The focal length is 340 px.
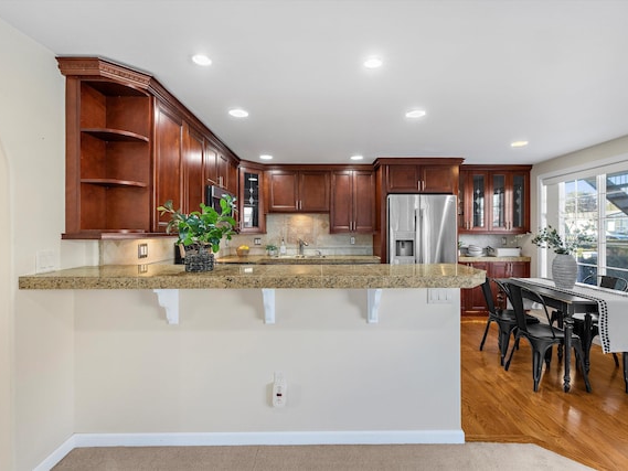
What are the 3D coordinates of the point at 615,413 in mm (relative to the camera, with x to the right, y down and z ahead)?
(2169, 1280, 2419)

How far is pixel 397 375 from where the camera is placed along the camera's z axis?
2033 mm

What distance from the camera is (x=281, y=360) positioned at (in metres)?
2.04

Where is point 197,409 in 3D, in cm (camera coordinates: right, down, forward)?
(-70, 105, 205)

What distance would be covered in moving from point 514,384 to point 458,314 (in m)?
1.47

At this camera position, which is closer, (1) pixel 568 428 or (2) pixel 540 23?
(2) pixel 540 23

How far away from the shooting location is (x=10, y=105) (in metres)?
1.66

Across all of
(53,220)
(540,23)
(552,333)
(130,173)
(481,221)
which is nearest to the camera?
(540,23)

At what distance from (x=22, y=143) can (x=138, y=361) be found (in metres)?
1.31

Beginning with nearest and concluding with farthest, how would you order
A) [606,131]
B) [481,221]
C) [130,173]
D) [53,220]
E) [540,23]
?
[540,23], [53,220], [130,173], [606,131], [481,221]

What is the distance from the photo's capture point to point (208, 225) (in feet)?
5.99

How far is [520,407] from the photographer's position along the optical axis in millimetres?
2508

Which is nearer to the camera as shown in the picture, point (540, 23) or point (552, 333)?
point (540, 23)

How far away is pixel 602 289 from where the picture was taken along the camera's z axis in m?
3.18

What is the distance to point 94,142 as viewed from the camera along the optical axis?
2.14m

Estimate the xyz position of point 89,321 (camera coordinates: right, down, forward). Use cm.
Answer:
(-132, 51, 203)

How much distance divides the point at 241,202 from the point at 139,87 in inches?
102

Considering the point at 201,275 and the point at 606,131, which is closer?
the point at 201,275

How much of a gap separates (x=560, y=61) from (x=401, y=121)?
1282 millimetres

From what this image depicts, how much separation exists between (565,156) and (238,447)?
16.5ft

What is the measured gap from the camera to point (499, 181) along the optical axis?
5.20m

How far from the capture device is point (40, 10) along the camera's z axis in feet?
5.11

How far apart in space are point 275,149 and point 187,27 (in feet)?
8.10
